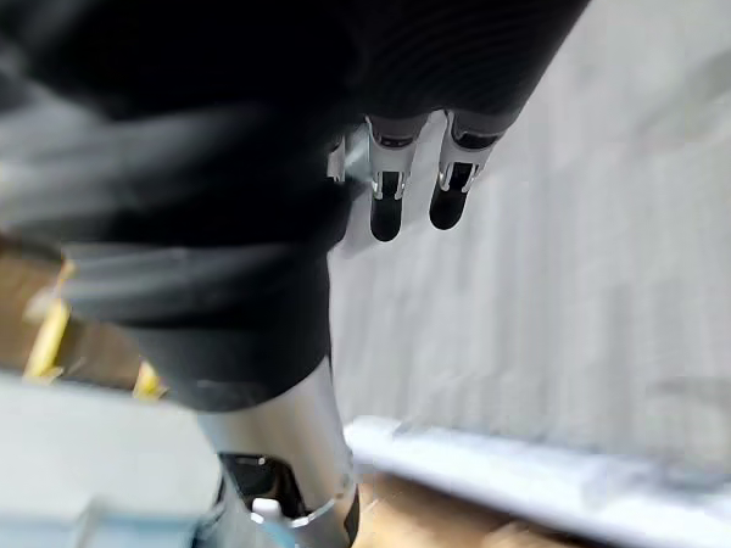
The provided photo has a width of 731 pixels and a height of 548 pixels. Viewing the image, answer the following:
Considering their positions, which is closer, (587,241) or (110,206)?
(110,206)

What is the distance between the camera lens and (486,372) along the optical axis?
2.526 feet

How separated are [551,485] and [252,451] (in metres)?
0.191

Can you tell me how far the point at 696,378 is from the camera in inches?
18.90

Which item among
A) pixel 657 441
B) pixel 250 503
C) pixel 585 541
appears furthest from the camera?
pixel 657 441

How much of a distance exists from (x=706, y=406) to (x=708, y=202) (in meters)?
0.290

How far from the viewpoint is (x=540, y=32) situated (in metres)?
0.066

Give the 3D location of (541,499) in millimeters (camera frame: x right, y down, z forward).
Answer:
(99, 128, 202)

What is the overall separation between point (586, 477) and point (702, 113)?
2.189 feet

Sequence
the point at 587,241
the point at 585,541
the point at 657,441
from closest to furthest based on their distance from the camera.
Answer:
the point at 585,541 < the point at 657,441 < the point at 587,241

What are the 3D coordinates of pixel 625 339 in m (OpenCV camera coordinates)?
(0.403, 0.102, 0.570)

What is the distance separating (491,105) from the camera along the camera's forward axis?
7.9 centimetres

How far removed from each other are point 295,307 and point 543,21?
0.222 ft

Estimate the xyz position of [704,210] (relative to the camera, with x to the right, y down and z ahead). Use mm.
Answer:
(491, -92, 538)

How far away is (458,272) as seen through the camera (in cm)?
94.4

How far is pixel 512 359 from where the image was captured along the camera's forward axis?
72.6cm

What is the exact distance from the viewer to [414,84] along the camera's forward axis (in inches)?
2.60

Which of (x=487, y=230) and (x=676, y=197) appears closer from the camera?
(x=676, y=197)

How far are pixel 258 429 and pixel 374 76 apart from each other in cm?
7.8

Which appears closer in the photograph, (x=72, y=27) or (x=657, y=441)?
(x=72, y=27)

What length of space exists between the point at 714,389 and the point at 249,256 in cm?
62.7

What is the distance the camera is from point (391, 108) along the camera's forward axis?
72mm

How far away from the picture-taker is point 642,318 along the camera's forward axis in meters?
0.560
